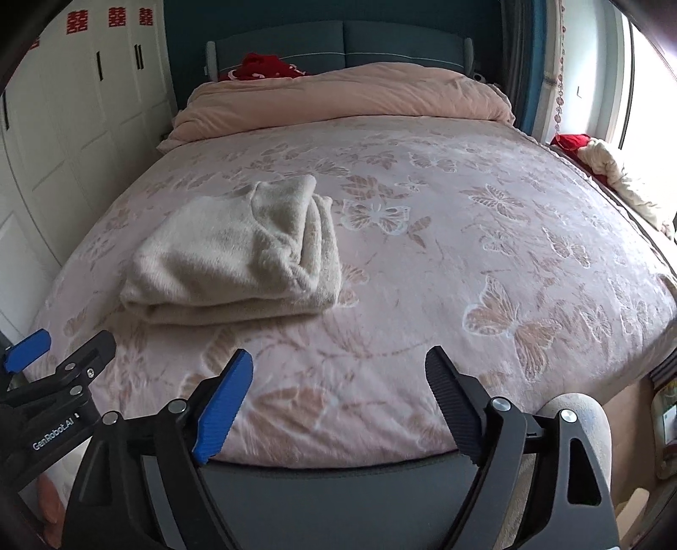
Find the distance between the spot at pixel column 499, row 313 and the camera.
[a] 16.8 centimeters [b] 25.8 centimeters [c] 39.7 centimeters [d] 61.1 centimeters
[b] 25.8 centimeters
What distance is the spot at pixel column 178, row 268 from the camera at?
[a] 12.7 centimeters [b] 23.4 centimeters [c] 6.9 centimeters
[b] 23.4 centimeters
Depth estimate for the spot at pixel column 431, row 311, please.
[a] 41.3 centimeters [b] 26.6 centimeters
[b] 26.6 centimeters
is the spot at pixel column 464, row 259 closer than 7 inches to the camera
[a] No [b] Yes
[a] No
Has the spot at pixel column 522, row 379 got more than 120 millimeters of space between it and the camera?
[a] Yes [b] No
[a] Yes
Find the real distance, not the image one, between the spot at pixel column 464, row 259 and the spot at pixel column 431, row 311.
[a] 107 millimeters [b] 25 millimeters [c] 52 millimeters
[a] 107 millimeters
